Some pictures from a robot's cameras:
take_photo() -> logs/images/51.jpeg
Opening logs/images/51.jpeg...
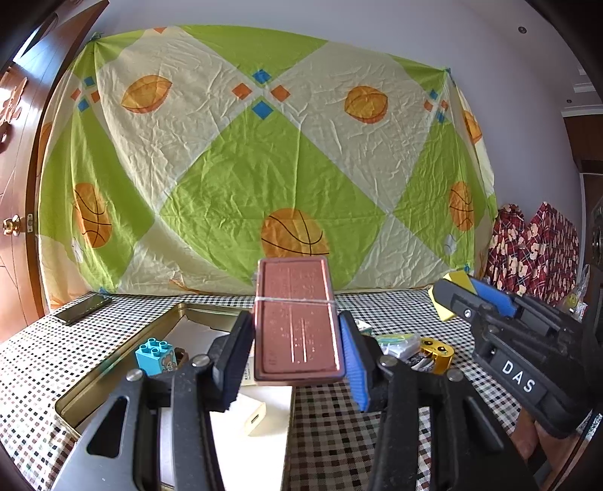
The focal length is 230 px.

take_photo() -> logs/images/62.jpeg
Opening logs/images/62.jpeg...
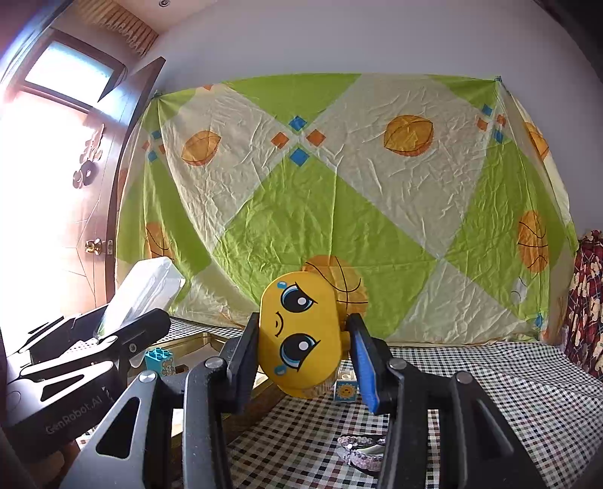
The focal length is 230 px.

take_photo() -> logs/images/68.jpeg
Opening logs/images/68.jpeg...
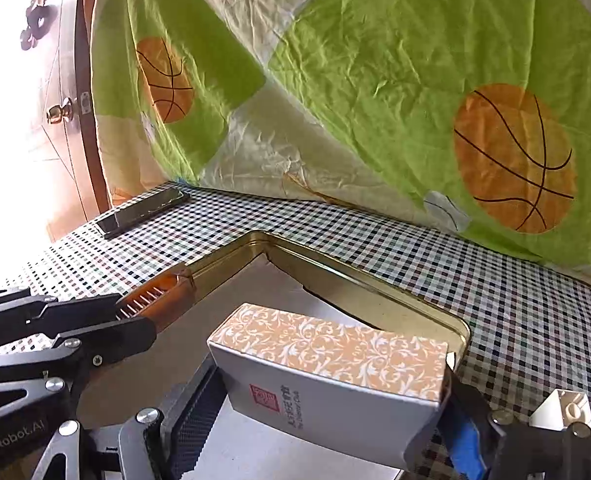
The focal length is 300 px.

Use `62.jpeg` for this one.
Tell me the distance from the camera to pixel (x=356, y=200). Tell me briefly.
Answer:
483 millimeters, roughly.
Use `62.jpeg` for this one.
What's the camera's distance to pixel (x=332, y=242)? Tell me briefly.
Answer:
About 492 millimeters.
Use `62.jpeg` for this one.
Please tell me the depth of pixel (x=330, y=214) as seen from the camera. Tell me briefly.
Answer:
About 494 millimeters.
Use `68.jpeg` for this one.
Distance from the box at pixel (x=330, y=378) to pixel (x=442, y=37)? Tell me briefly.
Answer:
About 320 millimeters apart.
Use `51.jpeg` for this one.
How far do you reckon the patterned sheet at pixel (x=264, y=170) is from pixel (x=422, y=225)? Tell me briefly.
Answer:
Somewhere around 441 millimeters.
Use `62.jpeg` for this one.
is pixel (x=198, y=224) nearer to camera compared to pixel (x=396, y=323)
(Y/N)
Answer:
N
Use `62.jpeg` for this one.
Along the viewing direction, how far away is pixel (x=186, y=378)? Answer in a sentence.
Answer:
The depth is 65 millimeters.
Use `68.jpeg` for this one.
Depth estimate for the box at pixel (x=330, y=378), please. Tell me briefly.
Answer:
77 millimeters or so.
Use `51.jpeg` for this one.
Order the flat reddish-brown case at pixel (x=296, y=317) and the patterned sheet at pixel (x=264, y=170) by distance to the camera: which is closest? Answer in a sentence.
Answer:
The flat reddish-brown case is nearer the lens.
